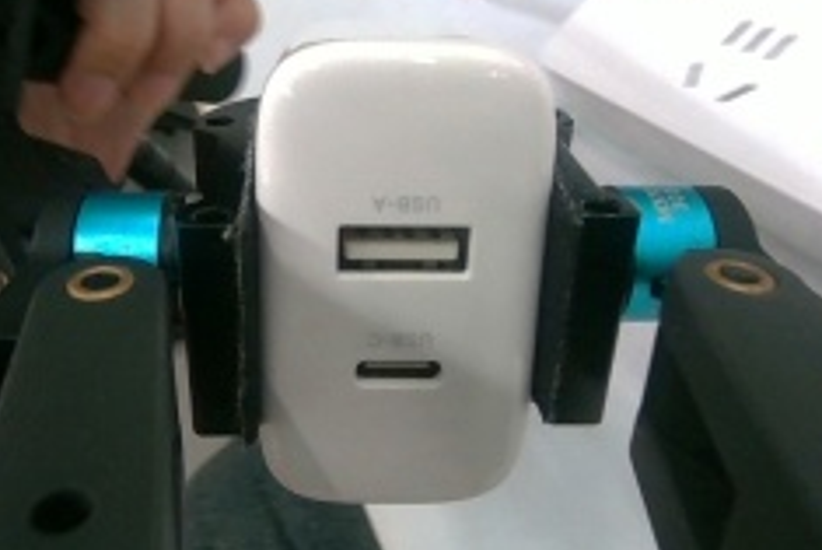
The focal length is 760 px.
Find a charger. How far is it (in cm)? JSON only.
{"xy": [404, 145], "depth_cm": 8.5}
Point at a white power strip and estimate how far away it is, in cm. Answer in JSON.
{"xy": [806, 50], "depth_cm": 17.2}
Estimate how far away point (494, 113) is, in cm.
8.5
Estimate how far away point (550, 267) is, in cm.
9.0
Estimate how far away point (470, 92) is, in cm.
8.4
